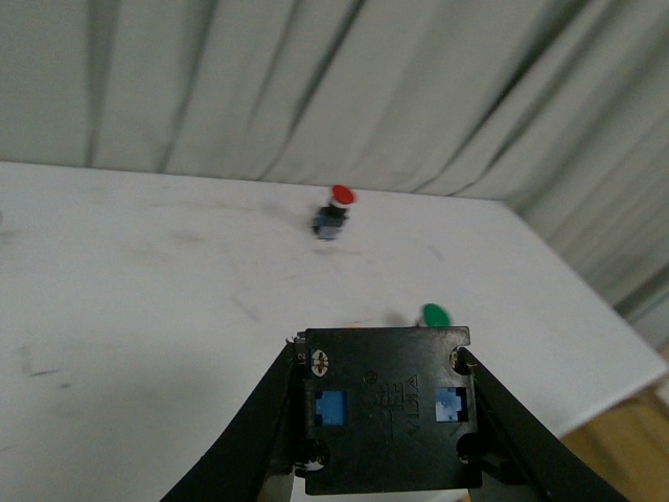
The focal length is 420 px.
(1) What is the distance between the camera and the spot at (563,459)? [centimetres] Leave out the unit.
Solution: 6.6
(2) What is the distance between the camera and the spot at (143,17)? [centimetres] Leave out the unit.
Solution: 38.3
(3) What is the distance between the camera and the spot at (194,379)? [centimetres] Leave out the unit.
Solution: 36.9
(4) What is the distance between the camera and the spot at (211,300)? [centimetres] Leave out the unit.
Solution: 43.9
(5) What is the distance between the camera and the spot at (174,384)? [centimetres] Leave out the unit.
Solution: 35.6
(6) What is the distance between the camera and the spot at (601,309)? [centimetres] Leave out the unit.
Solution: 82.5
